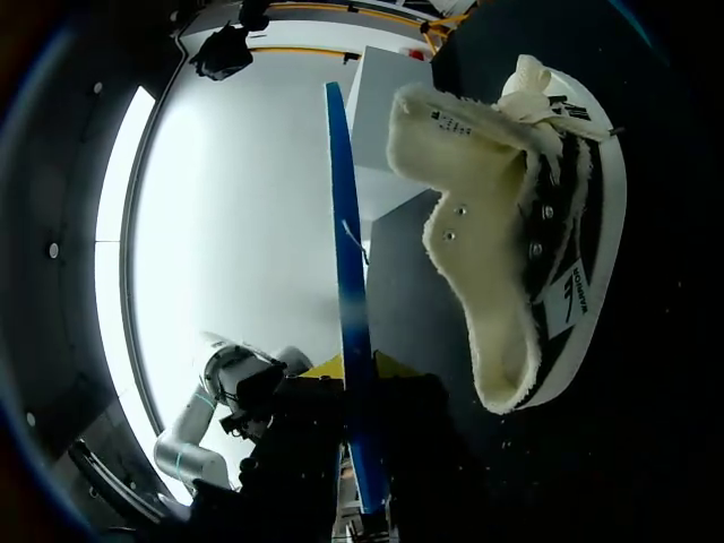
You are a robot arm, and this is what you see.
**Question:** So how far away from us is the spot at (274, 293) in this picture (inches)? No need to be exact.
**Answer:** 62in

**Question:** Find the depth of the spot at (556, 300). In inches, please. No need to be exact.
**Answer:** 4in

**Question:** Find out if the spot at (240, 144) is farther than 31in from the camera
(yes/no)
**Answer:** Yes

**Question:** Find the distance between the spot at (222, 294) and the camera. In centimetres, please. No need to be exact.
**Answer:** 151cm

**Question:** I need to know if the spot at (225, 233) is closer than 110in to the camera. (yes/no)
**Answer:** Yes

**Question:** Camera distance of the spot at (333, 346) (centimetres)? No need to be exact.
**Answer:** 170cm

